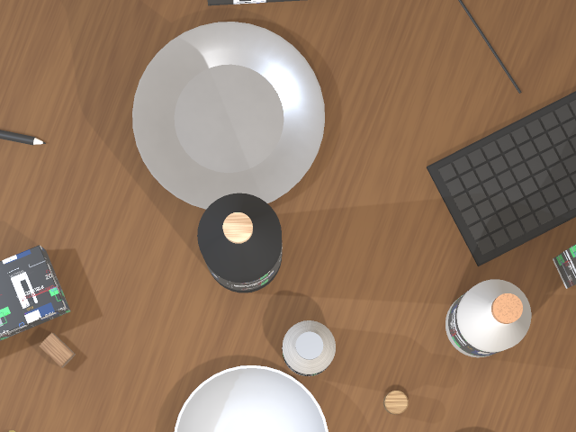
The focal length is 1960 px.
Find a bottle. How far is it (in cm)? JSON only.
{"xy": [309, 348], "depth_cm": 212.0}
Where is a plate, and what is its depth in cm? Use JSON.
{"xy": [228, 114], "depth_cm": 228.0}
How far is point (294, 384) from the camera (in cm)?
220.6
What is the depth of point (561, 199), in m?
2.257
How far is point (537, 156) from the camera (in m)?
2.263
